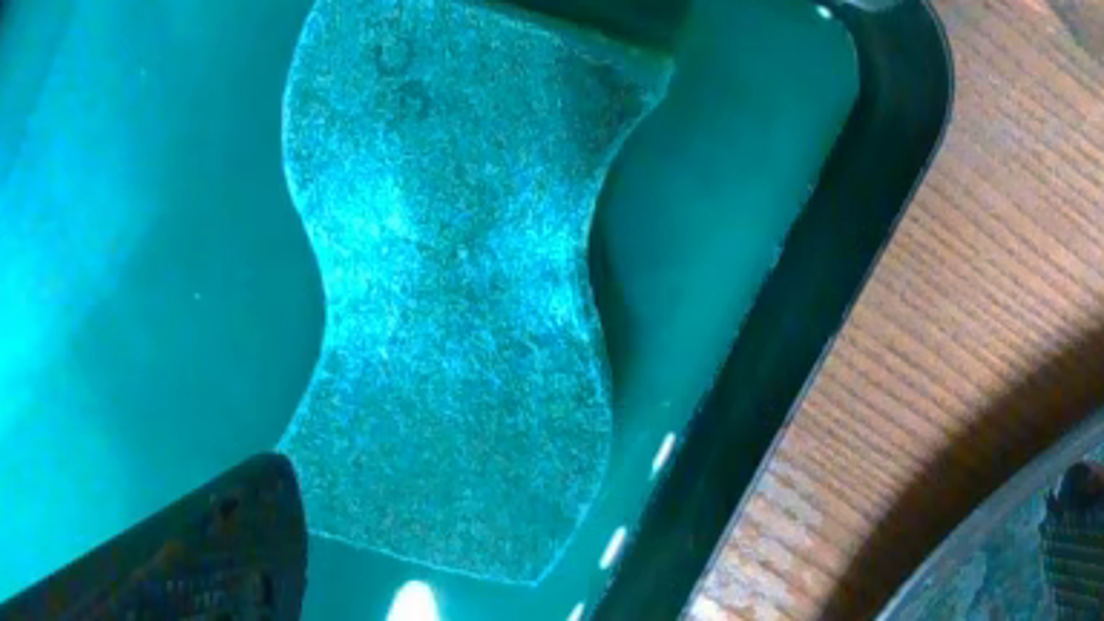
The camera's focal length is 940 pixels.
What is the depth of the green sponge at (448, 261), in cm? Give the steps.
Physical span ≈ 11.5 cm
Opposite edges: (402, 559), (489, 2)
Span in pixels = sqrt((489 - 402)^2 + (559 - 2)^2) = 564 px
Distance from the camera = focal length * physical span / span in pixels = 940 * 11.5 / 564 = 19.2 cm
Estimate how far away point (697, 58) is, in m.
0.20
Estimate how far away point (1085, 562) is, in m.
0.09
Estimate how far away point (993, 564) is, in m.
0.22
